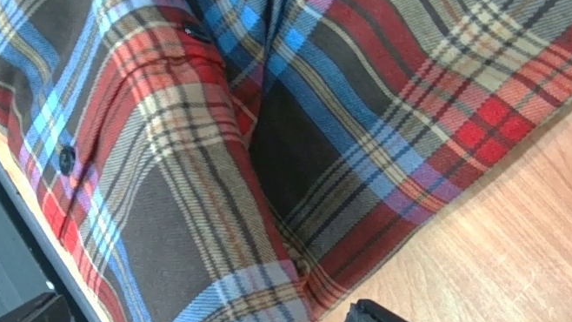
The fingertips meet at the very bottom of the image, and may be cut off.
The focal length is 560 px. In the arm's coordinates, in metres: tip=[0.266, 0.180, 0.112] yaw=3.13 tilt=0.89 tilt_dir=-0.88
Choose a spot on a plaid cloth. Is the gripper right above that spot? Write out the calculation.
Plaid cloth: pixel (253, 90)
Going straight down, the gripper lands at: (356, 243)
Error right in the image ≈ -0.045 m
Error up in the image ≈ 0.059 m
Image right, in the arm's axes = (cos(yaw), sin(yaw)) = (cos(3.13), sin(3.13)) = (-1.000, 0.012)
Image up, in the arm's axes = (-sin(yaw), cos(yaw)) = (-0.012, -1.000)
Move = error right × image right + error up × image up = -0.045 × (-1.000, 0.012) + 0.059 × (-0.012, -1.000) = (0.044, -0.060) m
Target = tip + move = (0.266, 0.180) + (0.044, -0.060) = (0.310, 0.120) m
Distance to move = √(0.044² + (-0.060)²) = 0.074 m
Lined up (within 0.02 m)? 0.074 ≥ 0.02, so no
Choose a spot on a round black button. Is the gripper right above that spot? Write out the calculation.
Round black button: pixel (68, 157)
Going straight down, the gripper lands at: (356, 243)
Error right in the image ≈ -0.107 m
Error up in the image ≈ 0.033 m
Image right, in the arm's axes = (cos(yaw), sin(yaw)) = (cos(3.13), sin(3.13)) = (-1.000, 0.012)
Image up, in the arm's axes = (-sin(yaw), cos(yaw)) = (-0.012, -1.000)
Move = error right × image right + error up × image up = -0.107 × (-1.000, 0.012) + 0.033 × (-0.012, -1.000) = (0.107, -0.034) m
Target = tip + move = (0.266, 0.180) + (0.107, -0.034) = (0.373, 0.146) m
Distance to move = √(0.107² + (-0.034)²) = 0.112 m
Lined up (within 0.02 m)? 0.112 ≥ 0.02, so no
